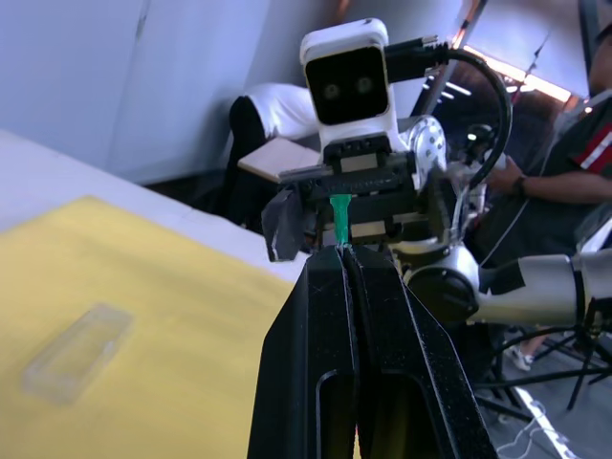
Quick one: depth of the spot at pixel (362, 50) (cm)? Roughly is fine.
19cm
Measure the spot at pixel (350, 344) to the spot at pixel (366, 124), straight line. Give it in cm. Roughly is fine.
17cm
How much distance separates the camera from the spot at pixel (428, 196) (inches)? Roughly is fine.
8in
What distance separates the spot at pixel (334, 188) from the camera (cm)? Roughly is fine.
21cm
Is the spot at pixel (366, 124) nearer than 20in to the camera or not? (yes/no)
Yes
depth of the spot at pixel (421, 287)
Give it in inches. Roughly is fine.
13in
